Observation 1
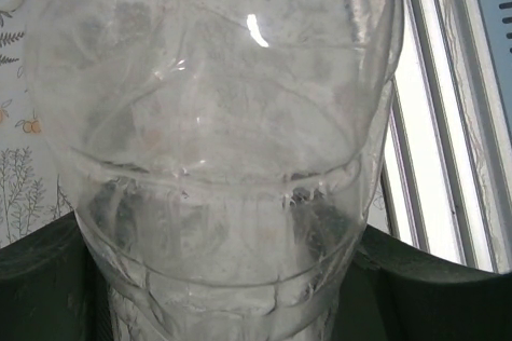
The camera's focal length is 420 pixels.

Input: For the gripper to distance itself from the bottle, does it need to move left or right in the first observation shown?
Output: right
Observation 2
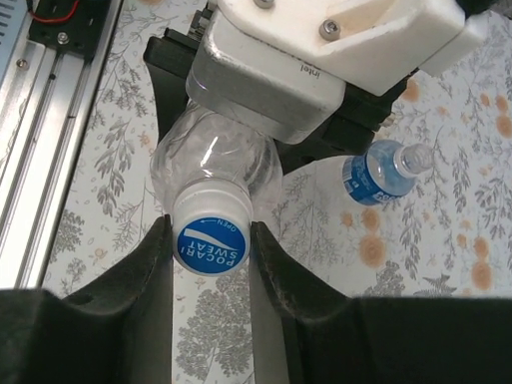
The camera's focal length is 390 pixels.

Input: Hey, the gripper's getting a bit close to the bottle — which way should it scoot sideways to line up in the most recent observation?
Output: right
